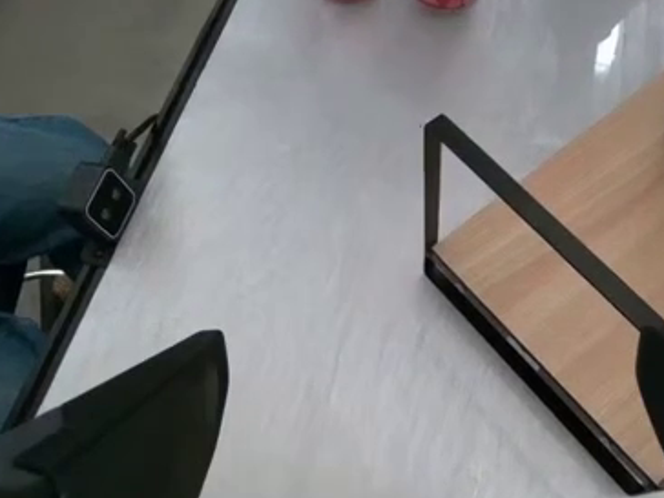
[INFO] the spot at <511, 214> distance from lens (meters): 0.40
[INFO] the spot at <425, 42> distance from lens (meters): 0.55
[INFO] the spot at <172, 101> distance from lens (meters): 0.55
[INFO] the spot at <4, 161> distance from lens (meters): 0.59
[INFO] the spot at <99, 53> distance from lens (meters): 1.51
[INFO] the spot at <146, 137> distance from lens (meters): 0.52
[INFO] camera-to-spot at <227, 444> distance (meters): 0.41
